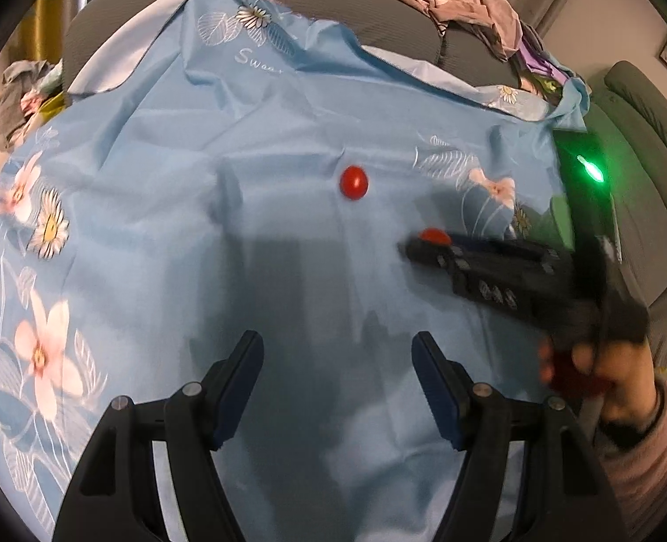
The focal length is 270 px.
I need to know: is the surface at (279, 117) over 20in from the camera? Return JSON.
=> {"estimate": false}
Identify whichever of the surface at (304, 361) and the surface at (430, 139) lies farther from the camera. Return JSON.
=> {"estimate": "surface at (430, 139)"}
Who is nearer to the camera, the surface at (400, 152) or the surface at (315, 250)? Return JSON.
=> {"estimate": "surface at (315, 250)"}
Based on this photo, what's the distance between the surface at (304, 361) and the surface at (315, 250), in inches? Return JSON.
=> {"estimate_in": 3.3}
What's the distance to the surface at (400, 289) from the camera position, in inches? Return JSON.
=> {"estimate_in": 8.1}
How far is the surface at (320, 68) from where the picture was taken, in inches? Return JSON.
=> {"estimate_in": 14.5}
